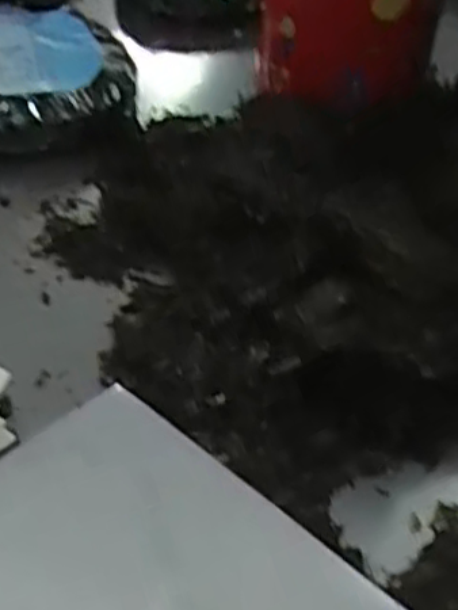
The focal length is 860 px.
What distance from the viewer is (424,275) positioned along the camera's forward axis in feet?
1.719

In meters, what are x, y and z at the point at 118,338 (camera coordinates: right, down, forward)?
(-0.075, 0.023, 0.585)

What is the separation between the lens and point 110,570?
47.3 centimetres

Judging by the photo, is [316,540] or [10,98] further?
[10,98]

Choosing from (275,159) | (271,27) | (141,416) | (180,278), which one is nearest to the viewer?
(141,416)

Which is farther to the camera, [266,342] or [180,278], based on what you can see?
[180,278]

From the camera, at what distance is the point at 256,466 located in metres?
0.514

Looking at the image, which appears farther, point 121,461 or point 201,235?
point 201,235

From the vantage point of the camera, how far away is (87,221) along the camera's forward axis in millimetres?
693

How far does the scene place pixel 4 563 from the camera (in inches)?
18.34

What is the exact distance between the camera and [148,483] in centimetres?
49.6

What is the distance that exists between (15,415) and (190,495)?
12.4 centimetres

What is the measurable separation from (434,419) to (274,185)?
0.232 meters

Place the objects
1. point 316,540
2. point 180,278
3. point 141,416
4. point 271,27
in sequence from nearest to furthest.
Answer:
point 316,540
point 141,416
point 180,278
point 271,27

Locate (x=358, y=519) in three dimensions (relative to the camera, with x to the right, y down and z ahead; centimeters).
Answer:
(7.5, 12.5, 49.2)

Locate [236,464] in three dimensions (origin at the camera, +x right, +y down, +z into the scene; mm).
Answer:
(5, 96, 514)

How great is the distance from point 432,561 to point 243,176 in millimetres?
349

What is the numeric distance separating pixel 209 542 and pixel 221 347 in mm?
134

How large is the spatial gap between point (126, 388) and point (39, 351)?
2.76 inches

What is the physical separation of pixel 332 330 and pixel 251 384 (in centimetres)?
6.1

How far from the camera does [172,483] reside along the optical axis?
1.633ft

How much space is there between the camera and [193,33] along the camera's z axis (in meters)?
0.963

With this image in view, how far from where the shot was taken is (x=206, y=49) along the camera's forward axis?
94.3 cm
